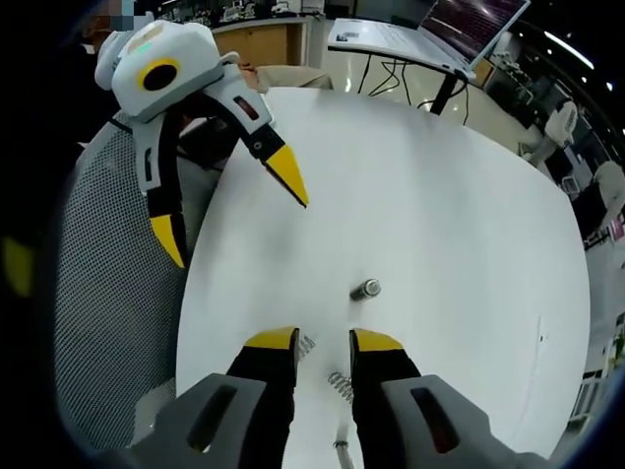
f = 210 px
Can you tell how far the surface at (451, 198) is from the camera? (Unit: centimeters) The surface at (451, 198) sits about 26.3 centimeters away.
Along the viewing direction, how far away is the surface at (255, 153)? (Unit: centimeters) The depth is 13.6 centimeters.
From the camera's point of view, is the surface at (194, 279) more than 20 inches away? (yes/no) No.
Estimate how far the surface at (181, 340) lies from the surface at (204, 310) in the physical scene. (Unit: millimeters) About 49 millimeters apart.
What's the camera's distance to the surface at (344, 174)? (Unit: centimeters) Its depth is about 27.0 centimeters.
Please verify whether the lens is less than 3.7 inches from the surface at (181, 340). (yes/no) No.
